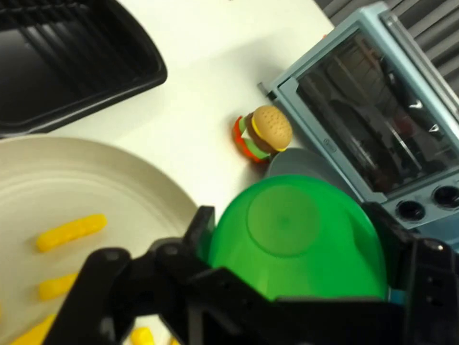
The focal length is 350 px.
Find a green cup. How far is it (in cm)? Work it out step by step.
Location: (295, 240)
Edges: (211, 237), (377, 237)
Apparent size = 377 - 211 = 166 px
Physical size ≈ 6.6 cm
Distance from the camera = focal length × physical size / apparent size = 350 × 6.6 / 166 = 13.9 cm
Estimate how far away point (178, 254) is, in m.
0.12
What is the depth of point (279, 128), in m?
0.45
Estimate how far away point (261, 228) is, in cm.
14.6
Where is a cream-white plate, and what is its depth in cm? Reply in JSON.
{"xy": [25, 183], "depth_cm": 25.4}
